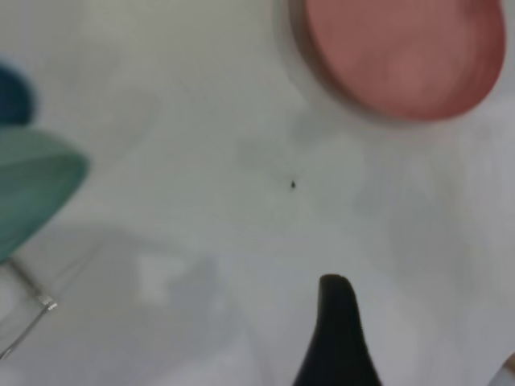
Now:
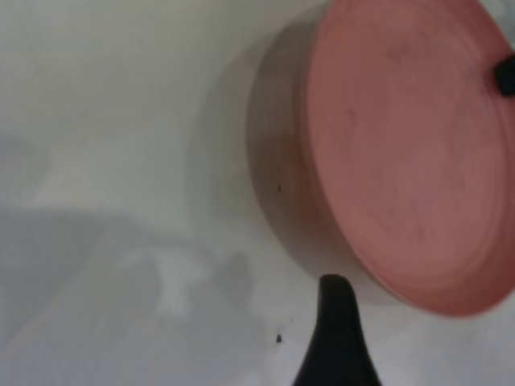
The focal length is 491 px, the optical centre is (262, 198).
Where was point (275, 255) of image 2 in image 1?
[287, 128]
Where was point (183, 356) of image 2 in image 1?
[223, 195]
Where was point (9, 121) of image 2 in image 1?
[95, 25]
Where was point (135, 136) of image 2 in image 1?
[181, 36]
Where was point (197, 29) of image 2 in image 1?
out of view
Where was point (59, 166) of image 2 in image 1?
[131, 57]
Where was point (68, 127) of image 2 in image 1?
[135, 29]
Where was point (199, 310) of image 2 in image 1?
[234, 164]
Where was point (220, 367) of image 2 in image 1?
[250, 205]
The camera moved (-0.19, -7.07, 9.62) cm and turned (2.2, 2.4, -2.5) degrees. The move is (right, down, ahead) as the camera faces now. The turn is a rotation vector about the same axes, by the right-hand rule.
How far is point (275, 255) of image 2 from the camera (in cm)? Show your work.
Match in image 1: (287, 128)
Lens distortion: small
With the camera's turn undone = (287, 128) rotated by (-2.2, -2.4, 2.5) degrees = (269, 148)
Disparity in y = 148 - 255 = -107 px
Pixels from centre = 148 - 198 = -50 px
Depth = (focal length · move down - pixels from centre · move ahead) / disparity = (491 · (-7.07) - (-50) · 9.62) / (-107) = (-3471.37 - (-481)) / (-107) = -2990.37 / (-107) = 27.9 cm
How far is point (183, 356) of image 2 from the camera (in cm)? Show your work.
Match in image 1: (223, 195)
Lens distortion: small
With the camera's turn undone = (223, 195) rotated by (-2.2, -2.4, 2.5) degrees = (202, 212)
Disparity in y = 212 - 356 = -144 px
Pixels from centre = 212 - 198 = 14 px
Depth = (focal length · move down - pixels from centre · move ahead) / disparity = (491 · (-7.07) - 14 · 9.62) / (-144) = (-3471.37 - 134.68) / (-144) = -3606.05 / (-144) = 25.0 cm
